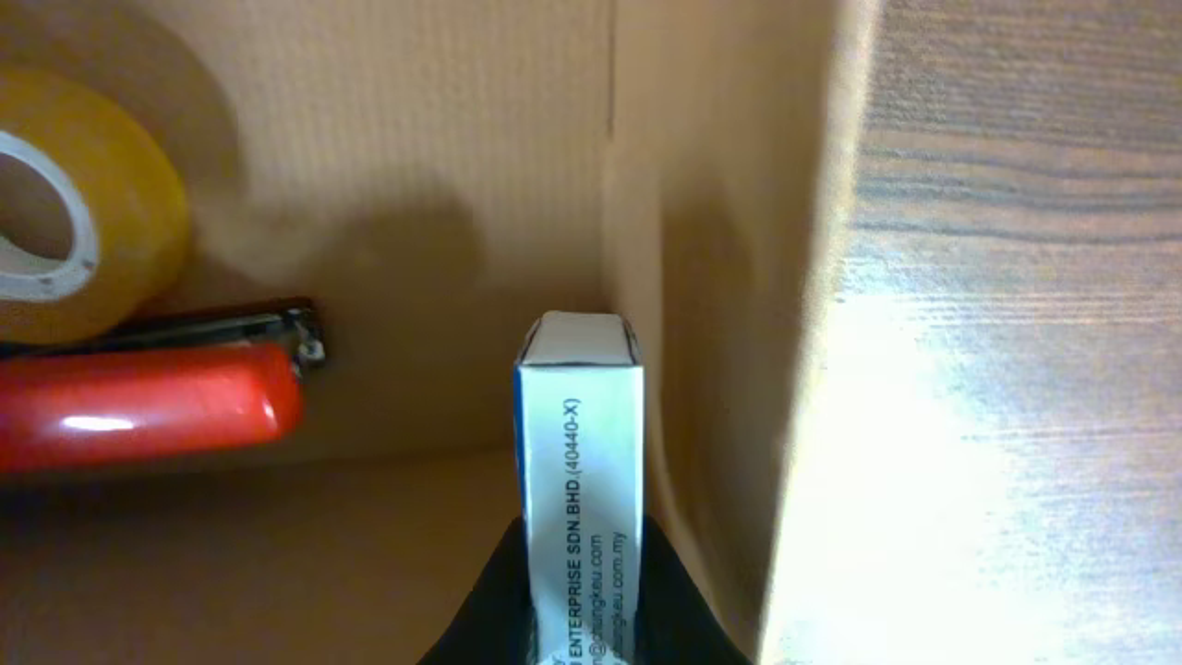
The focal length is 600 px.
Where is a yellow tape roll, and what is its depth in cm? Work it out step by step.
Position in the image: (71, 135)
Endpoints: (94, 93), (94, 335)
Size in pixels = 335 - 93 = 242 px
Real size: about 5.2 cm
Depth = focal length * real size / size in pixels = 600 * 5.2 / 242 = 12.9 cm
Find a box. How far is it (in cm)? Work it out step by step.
Position in the image: (580, 372)
Endpoints: (523, 487), (641, 487)
Size in pixels = 641 - 523 = 118 px
Real size: about 1.3 cm
Depth = focal length * real size / size in pixels = 600 * 1.3 / 118 = 6.6 cm
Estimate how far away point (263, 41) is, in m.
0.131
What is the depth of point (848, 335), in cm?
18.6
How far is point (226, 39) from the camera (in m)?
0.130
